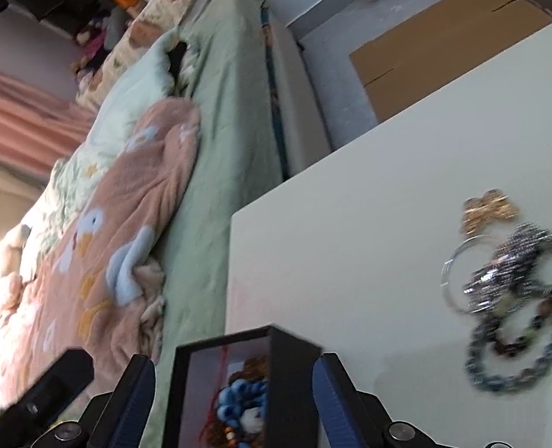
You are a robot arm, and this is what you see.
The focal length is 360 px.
Input: How far from the camera would you say point (366, 72) is?
Output: Approximately 115.5 cm
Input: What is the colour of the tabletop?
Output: White
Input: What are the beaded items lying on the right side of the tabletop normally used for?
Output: Wearing as jewellery
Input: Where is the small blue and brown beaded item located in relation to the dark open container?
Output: The blue and brown beaded item is inside the dark open container.
Input: Which is farther out, the box near (290, 418) or point (114, 245)?
Output: Point (114, 245)
Input: farther from camera: point (11, 10) or point (134, 324)?
Output: Point (11, 10)
